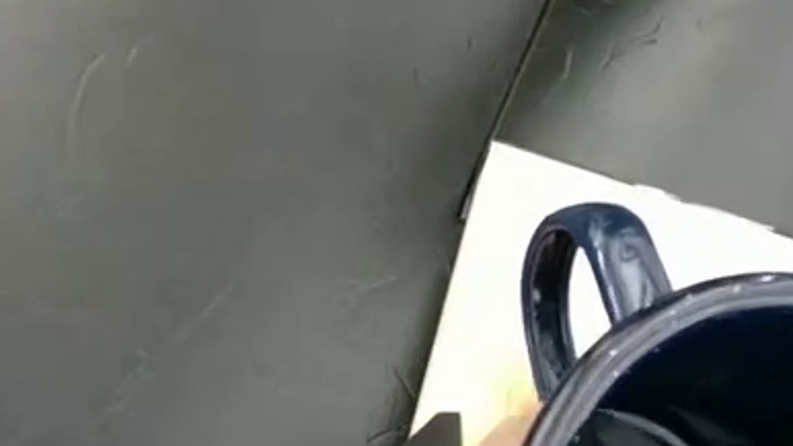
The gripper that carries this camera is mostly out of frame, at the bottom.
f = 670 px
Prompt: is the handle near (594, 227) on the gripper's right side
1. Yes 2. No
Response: 1.

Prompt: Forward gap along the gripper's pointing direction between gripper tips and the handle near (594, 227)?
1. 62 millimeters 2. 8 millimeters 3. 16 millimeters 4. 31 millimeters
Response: 4.

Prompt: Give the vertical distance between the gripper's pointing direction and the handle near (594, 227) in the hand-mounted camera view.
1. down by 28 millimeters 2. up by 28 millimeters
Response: 2.

